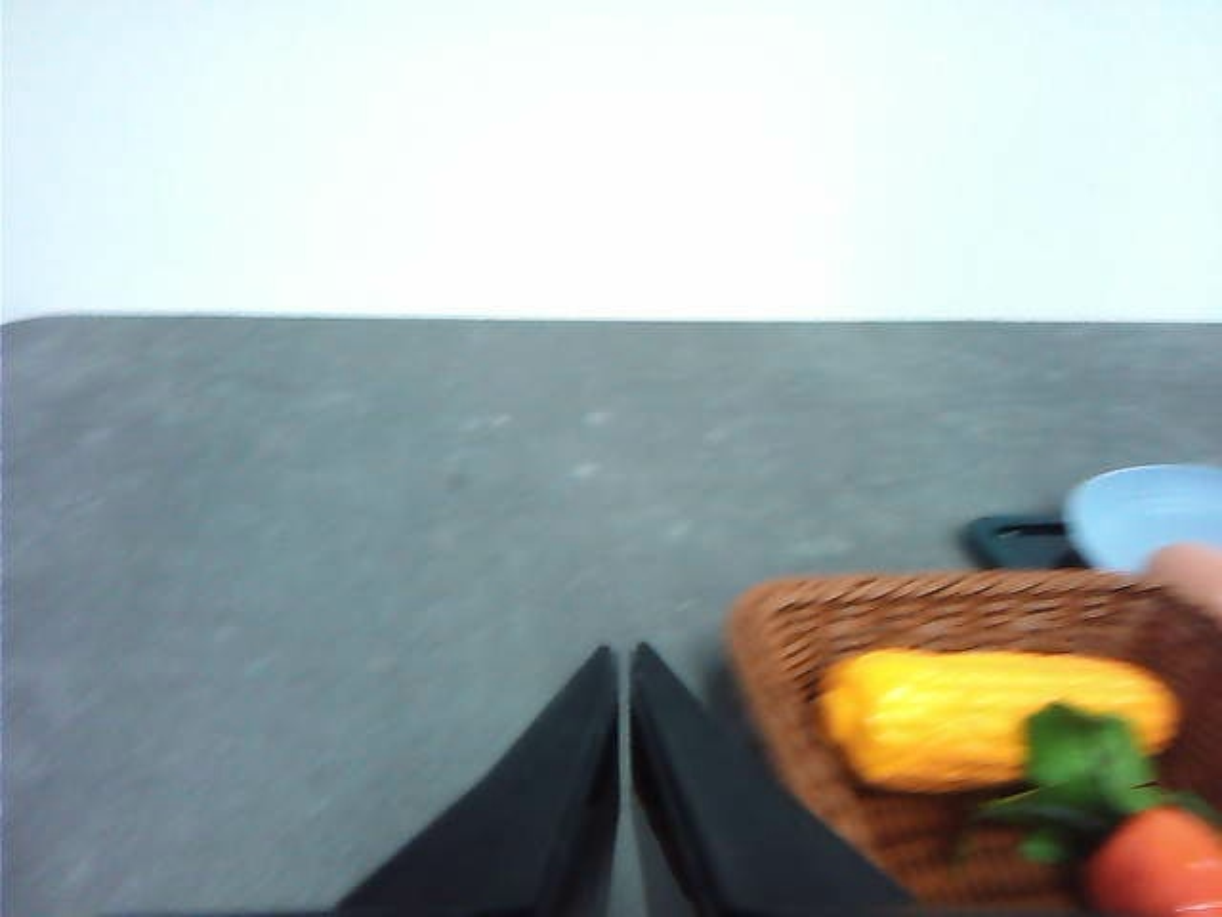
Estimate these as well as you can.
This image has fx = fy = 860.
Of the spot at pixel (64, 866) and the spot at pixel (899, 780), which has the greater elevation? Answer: the spot at pixel (899, 780)
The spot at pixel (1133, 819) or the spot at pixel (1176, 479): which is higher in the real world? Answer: the spot at pixel (1133, 819)
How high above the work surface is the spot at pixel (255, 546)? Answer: approx. 0 mm
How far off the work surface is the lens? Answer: approx. 260 mm
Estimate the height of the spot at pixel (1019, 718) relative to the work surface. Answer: approx. 55 mm
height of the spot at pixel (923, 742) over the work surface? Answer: approx. 51 mm
